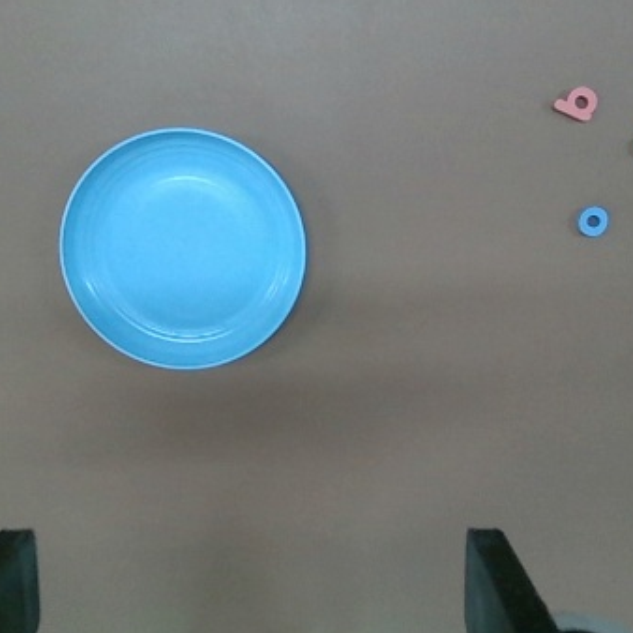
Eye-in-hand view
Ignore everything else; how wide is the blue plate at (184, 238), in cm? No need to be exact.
approx. 20 cm
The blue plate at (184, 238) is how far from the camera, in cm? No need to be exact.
approx. 60 cm
